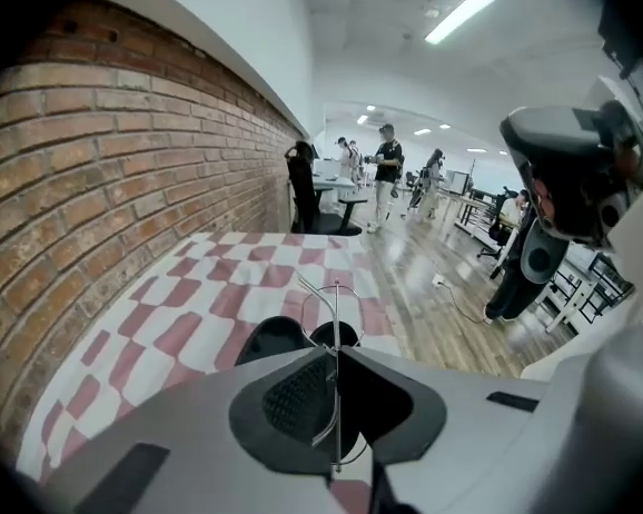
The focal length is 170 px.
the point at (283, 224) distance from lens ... 6.0 feet
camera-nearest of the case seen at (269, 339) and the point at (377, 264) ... the case seen at (269, 339)
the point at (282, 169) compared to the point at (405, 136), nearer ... the point at (282, 169)
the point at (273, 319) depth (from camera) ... 0.7 feet
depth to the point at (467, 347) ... 2.8 feet
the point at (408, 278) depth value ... 5.1 feet
